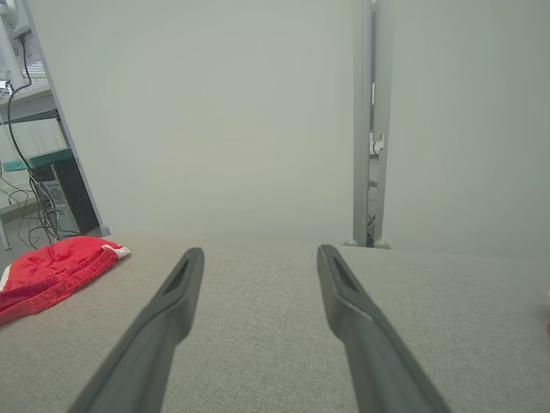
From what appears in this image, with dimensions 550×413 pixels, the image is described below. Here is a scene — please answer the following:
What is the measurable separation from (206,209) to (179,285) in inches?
30.43

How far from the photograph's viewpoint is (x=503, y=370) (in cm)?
21.7

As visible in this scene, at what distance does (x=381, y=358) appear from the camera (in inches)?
2.54

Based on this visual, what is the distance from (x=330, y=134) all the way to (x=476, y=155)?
297 millimetres

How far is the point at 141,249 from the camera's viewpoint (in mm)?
518

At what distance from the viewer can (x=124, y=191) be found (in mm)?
902

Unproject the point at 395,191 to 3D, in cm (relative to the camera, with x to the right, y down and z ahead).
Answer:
(27.9, -3.6, 67.3)

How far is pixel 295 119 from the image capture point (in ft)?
2.224

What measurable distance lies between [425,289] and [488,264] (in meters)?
0.117

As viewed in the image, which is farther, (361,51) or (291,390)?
(361,51)

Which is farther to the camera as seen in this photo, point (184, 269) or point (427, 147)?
point (427, 147)

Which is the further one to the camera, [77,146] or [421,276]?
[77,146]

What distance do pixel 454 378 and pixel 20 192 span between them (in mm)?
2053

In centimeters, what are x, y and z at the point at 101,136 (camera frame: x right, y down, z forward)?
(-53.9, -21.9, 83.8)

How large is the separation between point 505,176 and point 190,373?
66.3 cm

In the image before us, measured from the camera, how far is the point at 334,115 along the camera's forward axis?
25.74 inches

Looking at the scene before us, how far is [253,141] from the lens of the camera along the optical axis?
72.5 cm

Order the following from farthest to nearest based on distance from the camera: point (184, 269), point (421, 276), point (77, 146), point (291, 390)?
1. point (77, 146)
2. point (421, 276)
3. point (291, 390)
4. point (184, 269)

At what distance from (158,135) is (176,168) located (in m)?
0.107

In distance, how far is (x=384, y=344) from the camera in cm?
6.7

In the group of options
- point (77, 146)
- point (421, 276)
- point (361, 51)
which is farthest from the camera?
point (77, 146)

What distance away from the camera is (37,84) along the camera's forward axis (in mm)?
953

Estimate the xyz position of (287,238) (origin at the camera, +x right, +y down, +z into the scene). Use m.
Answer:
(0.036, 0.088, 0.797)
